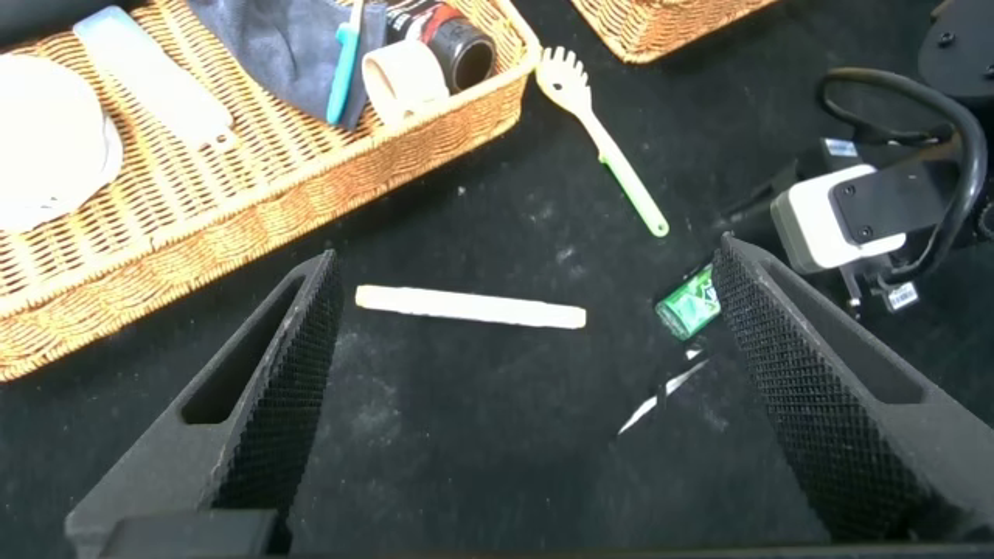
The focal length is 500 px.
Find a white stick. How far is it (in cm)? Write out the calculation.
Position in the image: (398, 300)
Edges: (356, 295), (584, 319)
Apparent size = √((584 − 356)² + (319 − 295)²) = 229 px
Real size ≈ 15.3 cm
Distance from the camera = focal length × real size ÷ apparent size = 500 × 15.3 ÷ 229 = 33.4 cm
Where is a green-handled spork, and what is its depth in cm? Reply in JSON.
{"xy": [561, 75], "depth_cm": 41.4}
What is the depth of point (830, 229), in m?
0.23
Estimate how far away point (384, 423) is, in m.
0.31
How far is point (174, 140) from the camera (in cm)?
34.7
